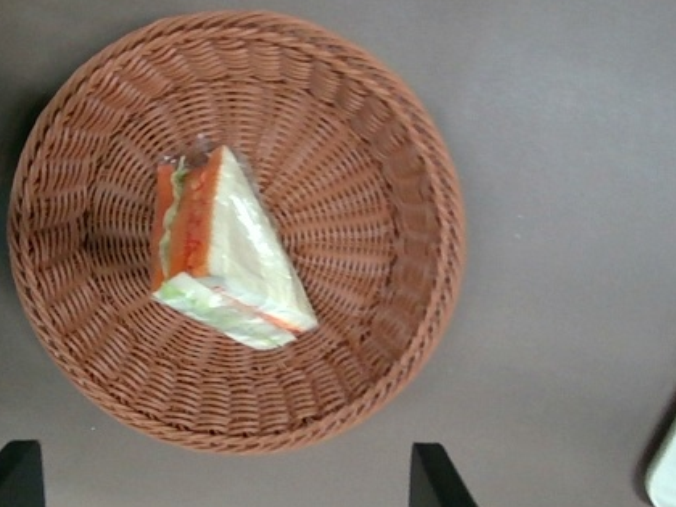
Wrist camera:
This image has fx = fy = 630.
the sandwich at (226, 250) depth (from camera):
34 cm
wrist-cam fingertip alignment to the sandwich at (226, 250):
2 cm to the left, 2 cm up
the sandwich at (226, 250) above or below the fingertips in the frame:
above
